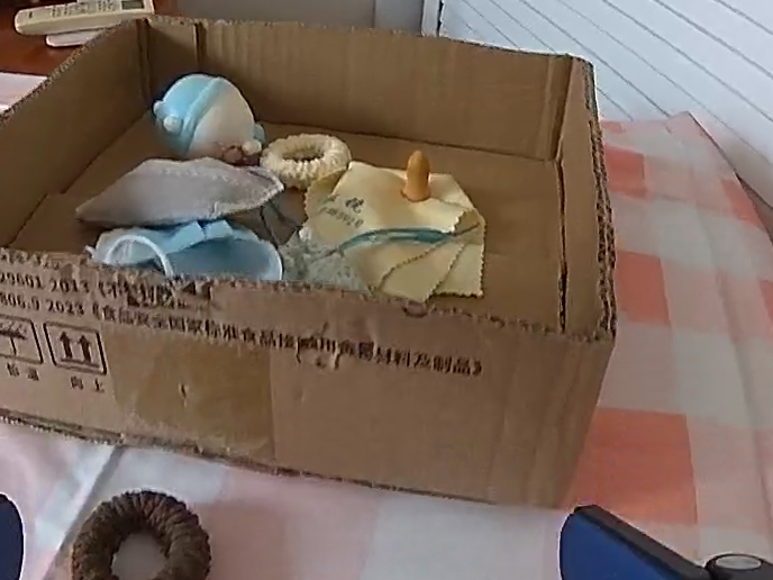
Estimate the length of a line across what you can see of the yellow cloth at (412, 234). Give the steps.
Actual size ~ 7.7 cm
Edges: (308, 220), (484, 245)
Size in the image = sqrt((484 - 308)**2 + (245 - 220)**2) = 178 px
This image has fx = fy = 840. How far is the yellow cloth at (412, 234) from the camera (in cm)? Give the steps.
Depth = focal length * actual size / size in the image = 840 * 7.7 / 178 = 36.3 cm
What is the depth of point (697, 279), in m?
0.375
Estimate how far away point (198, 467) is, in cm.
28.8
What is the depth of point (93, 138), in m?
0.428
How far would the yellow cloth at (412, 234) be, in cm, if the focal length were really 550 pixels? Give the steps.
Depth = focal length * actual size / size in the image = 550 * 7.7 / 178 = 23.8 cm
